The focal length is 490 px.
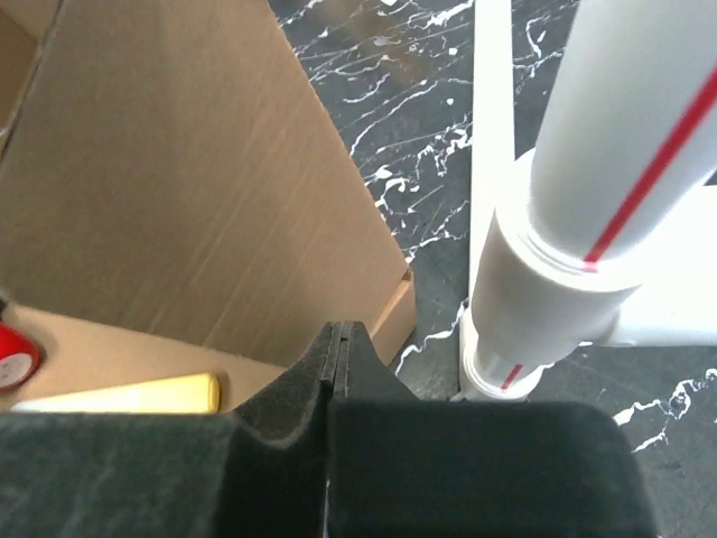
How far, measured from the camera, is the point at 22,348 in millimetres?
280

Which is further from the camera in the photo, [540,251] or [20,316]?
[20,316]

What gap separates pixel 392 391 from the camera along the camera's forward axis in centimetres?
8.8

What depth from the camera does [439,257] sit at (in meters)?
0.285

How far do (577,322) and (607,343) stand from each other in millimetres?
17

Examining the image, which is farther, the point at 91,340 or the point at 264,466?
the point at 91,340

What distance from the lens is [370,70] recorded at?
35.9 centimetres

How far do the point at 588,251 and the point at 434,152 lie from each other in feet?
0.806

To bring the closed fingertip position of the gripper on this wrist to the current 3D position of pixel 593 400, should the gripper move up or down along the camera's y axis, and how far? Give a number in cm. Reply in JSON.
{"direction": "down", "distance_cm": 4.7}

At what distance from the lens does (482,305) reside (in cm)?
12.5

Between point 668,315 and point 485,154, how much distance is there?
20.2 centimetres

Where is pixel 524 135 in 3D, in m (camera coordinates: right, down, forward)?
(0.108, -0.087, 0.314)

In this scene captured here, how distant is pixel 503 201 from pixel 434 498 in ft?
0.242

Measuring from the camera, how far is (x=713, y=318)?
98mm

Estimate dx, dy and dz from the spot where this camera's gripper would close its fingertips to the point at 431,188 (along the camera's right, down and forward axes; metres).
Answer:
(0.051, -0.070, 0.157)

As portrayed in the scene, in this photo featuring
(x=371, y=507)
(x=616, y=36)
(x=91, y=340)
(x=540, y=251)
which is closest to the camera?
(x=371, y=507)

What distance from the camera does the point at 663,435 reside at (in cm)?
22.7

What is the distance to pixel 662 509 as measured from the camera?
0.214 metres

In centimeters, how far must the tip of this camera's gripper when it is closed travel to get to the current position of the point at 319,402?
6.7

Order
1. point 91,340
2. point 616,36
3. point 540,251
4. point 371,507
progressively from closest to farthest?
point 371,507 < point 616,36 < point 540,251 < point 91,340

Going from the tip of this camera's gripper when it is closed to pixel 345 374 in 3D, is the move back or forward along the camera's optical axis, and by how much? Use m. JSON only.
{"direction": "back", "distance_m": 0.052}

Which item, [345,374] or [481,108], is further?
[481,108]

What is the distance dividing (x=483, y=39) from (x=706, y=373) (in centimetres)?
23.9

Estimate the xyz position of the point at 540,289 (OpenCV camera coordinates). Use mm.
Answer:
(35, 4, 93)

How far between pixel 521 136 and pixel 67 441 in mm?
323

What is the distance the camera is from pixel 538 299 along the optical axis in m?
0.097

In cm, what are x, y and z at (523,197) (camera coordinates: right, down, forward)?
(3.1, -1.3, 9.0)
